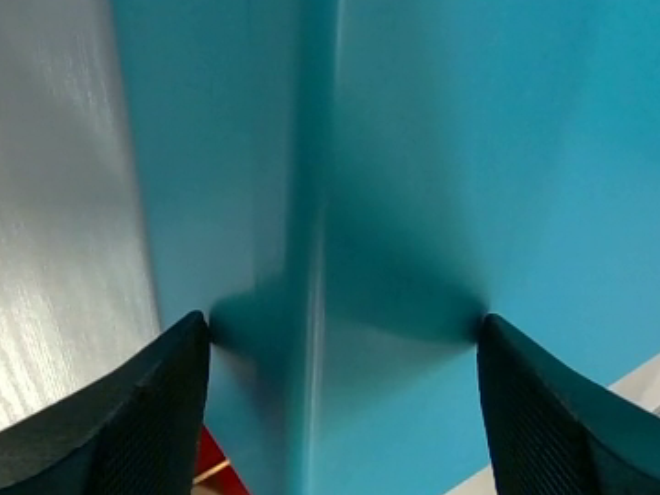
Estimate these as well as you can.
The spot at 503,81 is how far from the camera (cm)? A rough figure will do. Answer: The camera is 11 centimeters from the spot at 503,81.
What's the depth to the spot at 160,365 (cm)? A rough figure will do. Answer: Looks like 11 centimeters.
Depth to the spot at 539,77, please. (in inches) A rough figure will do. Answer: Maybe 4 inches.
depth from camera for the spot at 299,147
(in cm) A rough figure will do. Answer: Roughly 9 centimeters from the viewpoint.
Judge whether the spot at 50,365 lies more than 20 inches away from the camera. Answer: No.
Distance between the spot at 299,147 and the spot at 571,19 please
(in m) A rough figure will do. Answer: About 0.05 meters apart.
